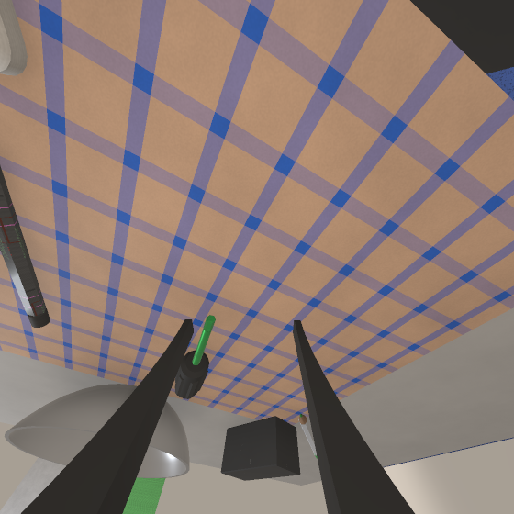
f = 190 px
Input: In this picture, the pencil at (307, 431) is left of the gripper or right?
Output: It's right for the pencil at (307, 431).
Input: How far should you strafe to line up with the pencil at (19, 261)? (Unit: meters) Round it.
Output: 0.12 meters to the left, more or less.
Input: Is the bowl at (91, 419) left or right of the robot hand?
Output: The answer is left.
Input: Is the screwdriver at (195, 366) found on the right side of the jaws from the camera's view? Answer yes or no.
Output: no
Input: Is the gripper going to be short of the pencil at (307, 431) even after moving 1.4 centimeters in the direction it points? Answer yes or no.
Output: yes
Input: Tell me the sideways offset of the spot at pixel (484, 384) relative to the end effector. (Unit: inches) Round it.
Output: That's 8 inches to the right.
